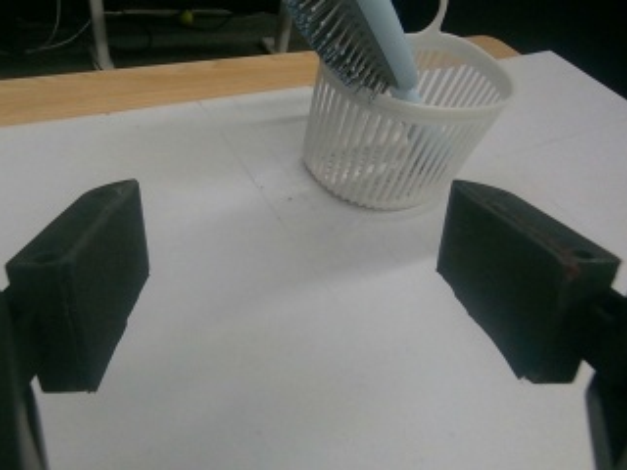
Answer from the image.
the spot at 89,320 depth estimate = 74 millimetres.
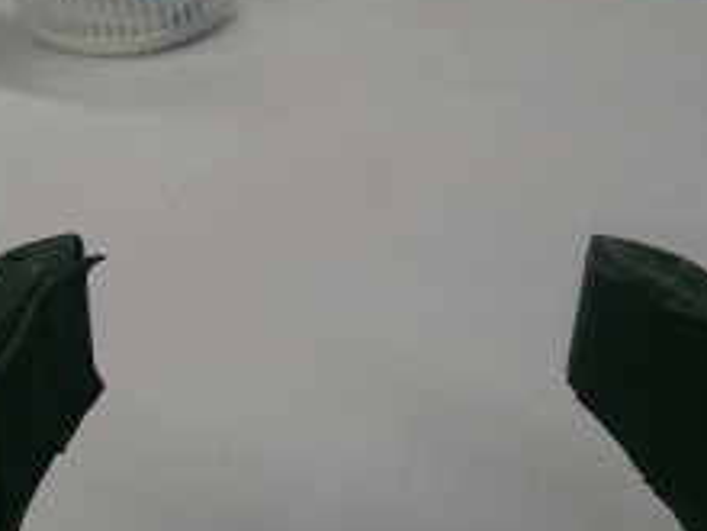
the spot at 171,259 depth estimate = 224 millimetres.
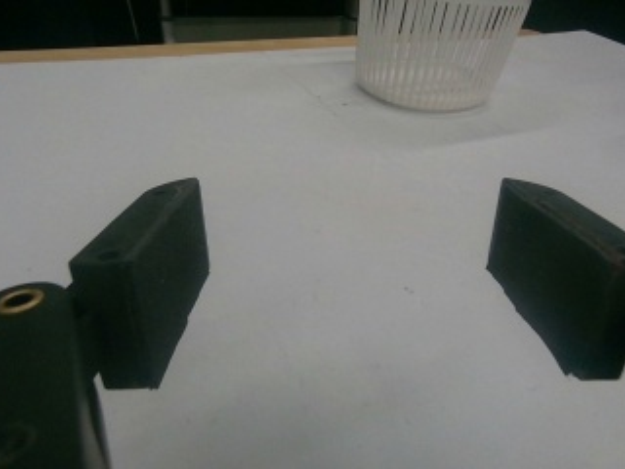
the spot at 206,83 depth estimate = 353 millimetres.
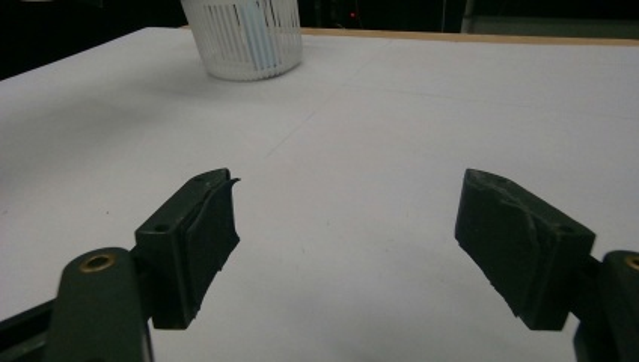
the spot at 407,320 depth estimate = 142 millimetres.
